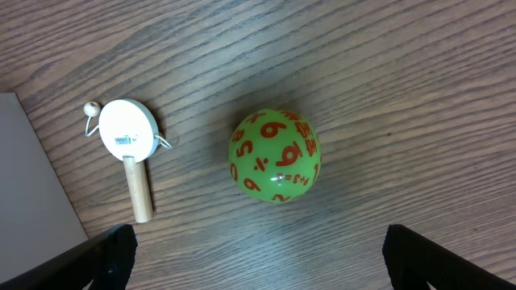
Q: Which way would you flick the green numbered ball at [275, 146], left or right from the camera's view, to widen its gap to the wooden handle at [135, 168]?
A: right
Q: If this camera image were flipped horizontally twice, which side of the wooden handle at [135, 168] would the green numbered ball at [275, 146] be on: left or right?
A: right
